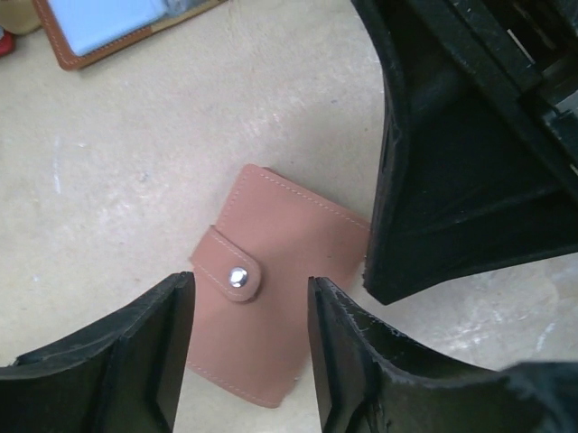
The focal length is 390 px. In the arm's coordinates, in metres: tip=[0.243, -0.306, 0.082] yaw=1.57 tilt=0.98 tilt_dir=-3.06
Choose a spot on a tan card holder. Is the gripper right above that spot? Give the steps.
Tan card holder: pixel (284, 236)
Where the gripper would land: (265, 281)
Gap right in the image: about 0.010 m
Gap up in the image: about 0.022 m
Image right, in the arm's axes = (cos(yaw), sin(yaw)) = (cos(1.57), sin(1.57)) = (0.001, 1.000)
Image up, in the arm's axes = (-sin(yaw), cos(yaw)) = (-1.000, 0.001)
Move = gap right * image right + gap up * image up = 0.010 * (0.001, 1.000) + 0.022 * (-1.000, 0.001) = (-0.022, 0.010) m
New position = tip + move = (0.243, -0.306) + (-0.022, 0.010) = (0.221, -0.296) m
Distance to move = sqrt((-0.022)^2 + 0.010^2) = 0.024 m
Lined up (within 0.02 m)? 0.024 >= 0.02, so no
